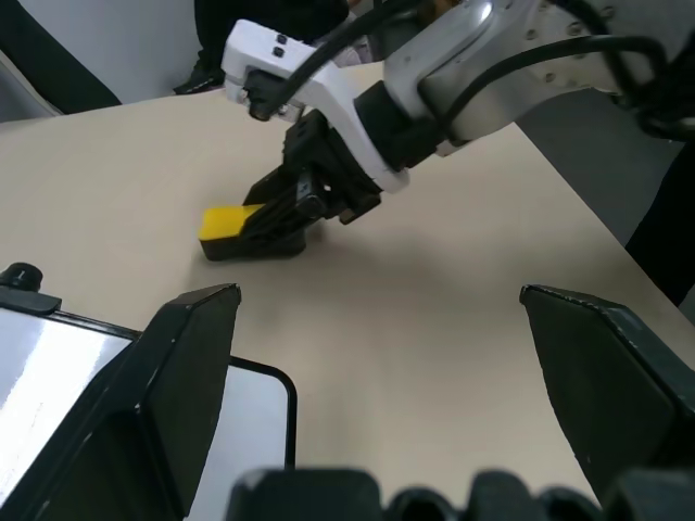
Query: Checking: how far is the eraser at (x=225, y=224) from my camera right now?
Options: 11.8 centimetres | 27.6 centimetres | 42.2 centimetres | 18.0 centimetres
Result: 27.6 centimetres
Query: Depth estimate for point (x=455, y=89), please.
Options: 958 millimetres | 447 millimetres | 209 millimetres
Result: 209 millimetres
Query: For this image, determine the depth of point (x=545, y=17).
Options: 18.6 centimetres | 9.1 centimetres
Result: 18.6 centimetres
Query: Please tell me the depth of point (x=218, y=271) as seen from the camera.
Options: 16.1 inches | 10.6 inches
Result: 10.6 inches
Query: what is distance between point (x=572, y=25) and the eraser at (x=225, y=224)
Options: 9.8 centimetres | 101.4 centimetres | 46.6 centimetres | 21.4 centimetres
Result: 21.4 centimetres
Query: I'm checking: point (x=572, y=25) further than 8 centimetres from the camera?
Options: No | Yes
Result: Yes
